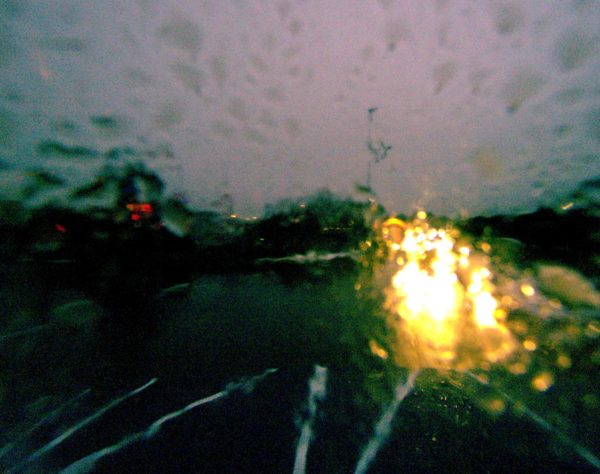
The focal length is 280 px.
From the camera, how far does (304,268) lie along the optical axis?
12486 millimetres

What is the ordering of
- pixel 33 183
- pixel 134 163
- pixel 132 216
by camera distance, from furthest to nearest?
pixel 33 183 → pixel 134 163 → pixel 132 216

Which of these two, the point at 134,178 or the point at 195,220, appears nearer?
the point at 134,178

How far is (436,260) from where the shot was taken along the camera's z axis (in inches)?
556

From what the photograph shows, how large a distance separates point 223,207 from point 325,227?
55.6 feet

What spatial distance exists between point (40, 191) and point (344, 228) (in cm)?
2459

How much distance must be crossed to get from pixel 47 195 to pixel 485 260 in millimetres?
29820

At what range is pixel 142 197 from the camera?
50.0 feet

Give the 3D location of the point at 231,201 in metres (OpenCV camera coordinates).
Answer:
(-9.24, -4.93, 39.72)

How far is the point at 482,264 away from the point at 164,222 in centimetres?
1917

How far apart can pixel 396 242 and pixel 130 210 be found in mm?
16515

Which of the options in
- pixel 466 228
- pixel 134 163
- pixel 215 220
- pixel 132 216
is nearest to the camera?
pixel 132 216

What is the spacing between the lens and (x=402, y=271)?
10589mm

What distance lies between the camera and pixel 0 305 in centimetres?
741

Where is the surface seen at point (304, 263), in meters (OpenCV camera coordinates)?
(0.26, 1.19, 13.07)

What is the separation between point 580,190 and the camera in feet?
195

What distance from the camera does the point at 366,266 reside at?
15.7 meters

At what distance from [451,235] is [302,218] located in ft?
49.0

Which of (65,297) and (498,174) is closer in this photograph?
(65,297)

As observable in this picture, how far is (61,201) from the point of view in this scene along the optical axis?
74.2 feet

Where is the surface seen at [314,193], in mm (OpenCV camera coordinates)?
(1733, -4908, 31470)

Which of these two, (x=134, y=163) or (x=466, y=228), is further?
(x=466, y=228)

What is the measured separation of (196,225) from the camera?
263 ft
